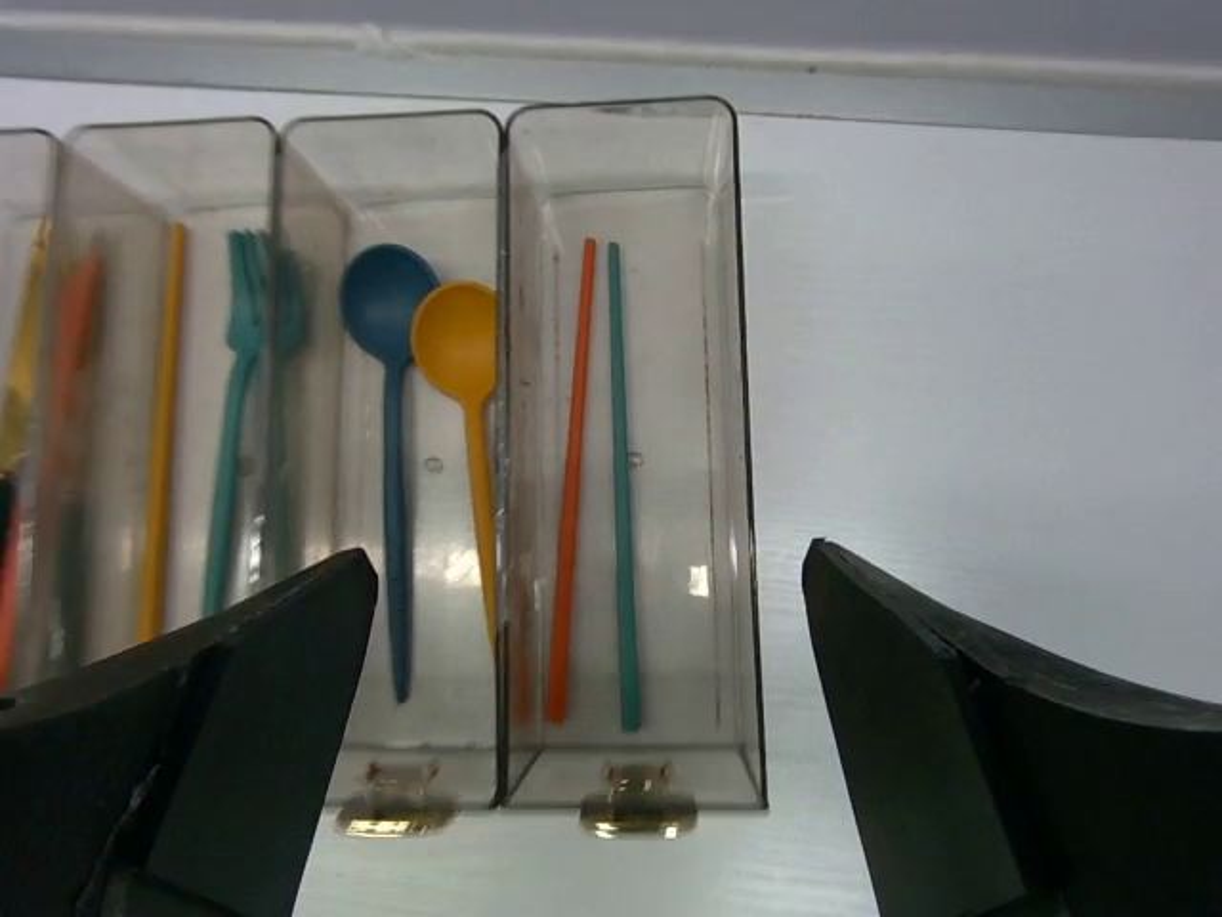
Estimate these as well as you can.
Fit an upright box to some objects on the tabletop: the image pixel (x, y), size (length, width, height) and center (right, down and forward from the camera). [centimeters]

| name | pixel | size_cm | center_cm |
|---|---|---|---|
| clear plastic bin | [659, 180] | [23.7, 8.4, 5.8] | [0.7, 0.0, 27.0] |

